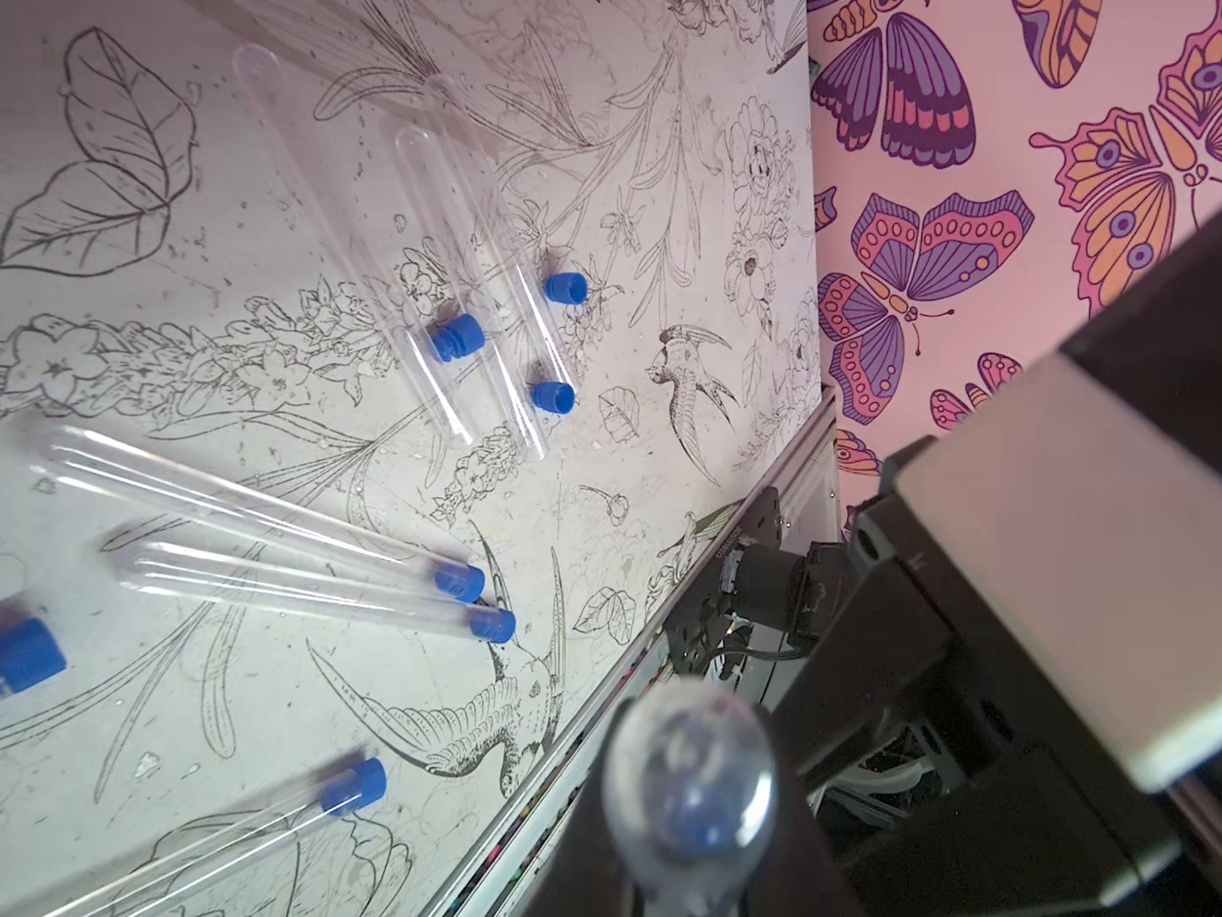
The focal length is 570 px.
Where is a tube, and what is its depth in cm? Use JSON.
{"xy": [180, 571], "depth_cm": 18.2}
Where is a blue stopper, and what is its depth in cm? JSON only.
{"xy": [555, 396], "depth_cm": 29.4}
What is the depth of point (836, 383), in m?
0.75
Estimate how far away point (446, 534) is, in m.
0.27
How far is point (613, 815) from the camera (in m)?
0.07
